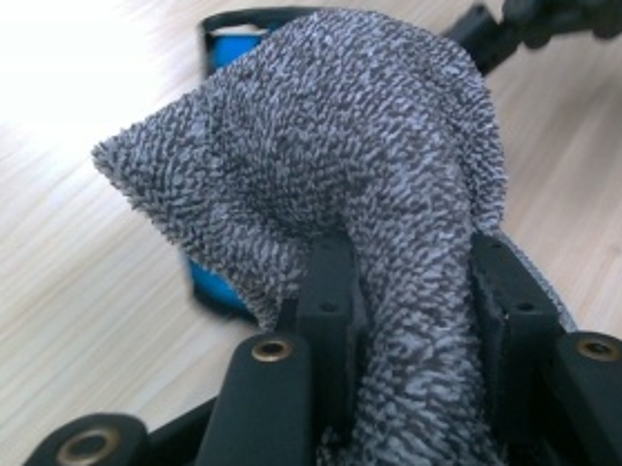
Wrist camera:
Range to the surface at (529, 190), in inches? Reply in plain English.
The camera is separated from the surface at (529, 190) by 8.4 inches.

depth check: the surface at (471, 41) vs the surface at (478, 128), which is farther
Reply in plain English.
Of the surface at (471, 41) and the surface at (478, 128), the one with the larger depth is the surface at (471, 41).

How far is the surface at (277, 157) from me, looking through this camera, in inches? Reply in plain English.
In camera coordinates, the surface at (277, 157) has a depth of 3.9 inches.

